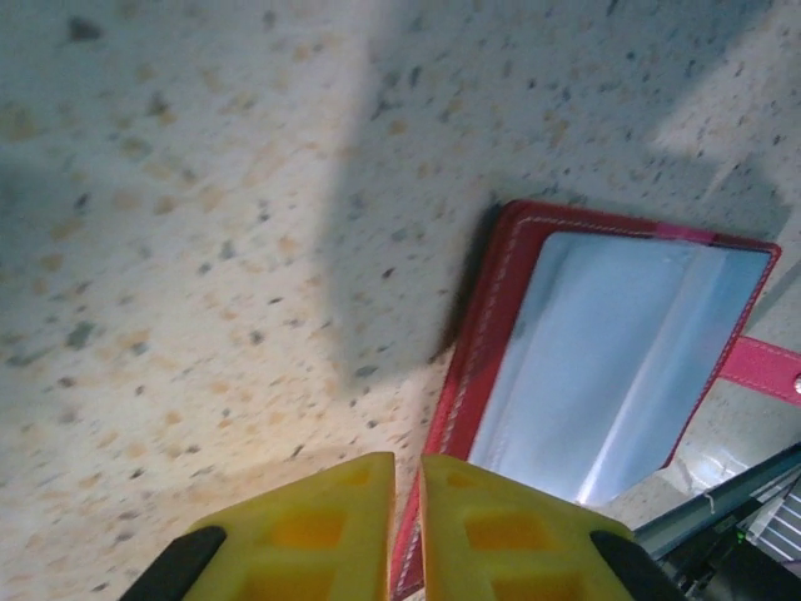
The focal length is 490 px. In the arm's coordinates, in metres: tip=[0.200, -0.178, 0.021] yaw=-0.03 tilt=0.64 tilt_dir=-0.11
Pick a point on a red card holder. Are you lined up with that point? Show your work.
Red card holder: at (766, 368)
Going straight down, the gripper lands at: (370, 438)
Error right in the image ~ 0.184 m
Error up in the image ~ -0.053 m, after correcting for the viewing angle (in raw pixels, the point is above the landing spot)
Image right, in the arm's axes = (cos(yaw), sin(yaw)) = (cos(-0.03), sin(-0.03)) = (1.000, -0.030)
Image up, in the arm's axes = (-sin(yaw), cos(yaw)) = (0.030, 1.000)
Move = error right * image right + error up * image up = 0.184 * (1.000, -0.030) + (-0.053) * (0.030, 1.000) = (0.182, -0.059) m
New position = tip + move = (0.200, -0.178) + (0.182, -0.059) = (0.382, -0.237) m
Length of the move = sqrt(0.182**2 + (-0.059)**2) = 0.191 m
Lined up (within 0.02 m)? 0.191 >= 0.02, so no
